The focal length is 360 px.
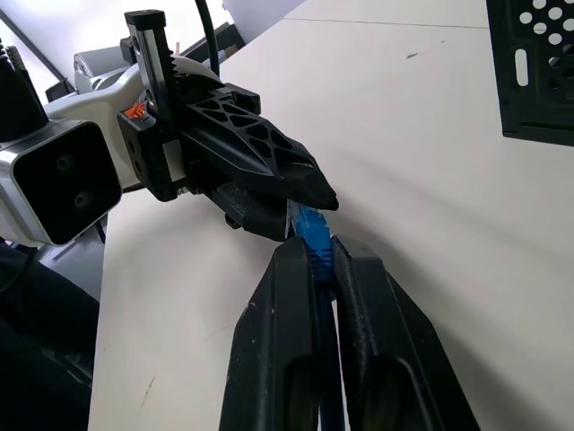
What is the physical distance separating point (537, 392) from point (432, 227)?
8.4cm

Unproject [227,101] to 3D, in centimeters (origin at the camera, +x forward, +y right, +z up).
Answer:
(15.1, -2.4, 4.9)

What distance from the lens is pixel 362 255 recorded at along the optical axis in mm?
79

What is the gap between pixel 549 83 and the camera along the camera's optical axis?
167mm

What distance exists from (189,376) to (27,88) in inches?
6.15

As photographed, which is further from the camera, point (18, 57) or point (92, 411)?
point (92, 411)

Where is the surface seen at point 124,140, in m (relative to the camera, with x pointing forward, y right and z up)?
(0.159, -0.072, 0.034)

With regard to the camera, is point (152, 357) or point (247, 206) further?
point (152, 357)

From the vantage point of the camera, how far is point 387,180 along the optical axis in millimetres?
221

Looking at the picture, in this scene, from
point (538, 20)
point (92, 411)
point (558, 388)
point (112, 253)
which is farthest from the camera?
point (112, 253)

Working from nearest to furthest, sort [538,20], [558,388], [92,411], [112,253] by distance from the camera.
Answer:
[558,388], [538,20], [92,411], [112,253]

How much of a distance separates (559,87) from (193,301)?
0.23 m

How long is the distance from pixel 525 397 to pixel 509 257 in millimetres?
58

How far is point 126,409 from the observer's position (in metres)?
0.20

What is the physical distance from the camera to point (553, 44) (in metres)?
0.15

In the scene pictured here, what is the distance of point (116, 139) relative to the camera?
16.8 centimetres

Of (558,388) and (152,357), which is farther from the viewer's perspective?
(152,357)

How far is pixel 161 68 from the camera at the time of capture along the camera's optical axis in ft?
0.44

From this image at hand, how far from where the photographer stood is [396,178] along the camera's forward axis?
0.22m

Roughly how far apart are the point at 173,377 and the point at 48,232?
109 millimetres

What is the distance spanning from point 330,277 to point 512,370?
3.49 inches

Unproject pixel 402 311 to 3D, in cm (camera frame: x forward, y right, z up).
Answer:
(6.6, 2.2, -1.8)

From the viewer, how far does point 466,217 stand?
17.7 centimetres
